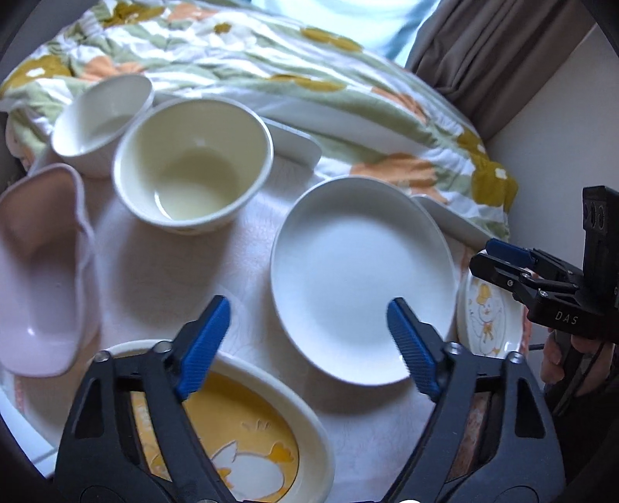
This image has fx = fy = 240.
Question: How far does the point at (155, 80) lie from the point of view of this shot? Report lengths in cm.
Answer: about 43.7 cm

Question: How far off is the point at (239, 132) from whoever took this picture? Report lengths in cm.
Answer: about 16.8 cm

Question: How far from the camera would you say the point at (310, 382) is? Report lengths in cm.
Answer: about 16.0 cm

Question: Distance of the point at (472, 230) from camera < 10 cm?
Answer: no

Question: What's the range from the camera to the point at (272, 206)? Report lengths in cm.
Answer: about 20.4 cm

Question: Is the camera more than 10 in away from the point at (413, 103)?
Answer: yes

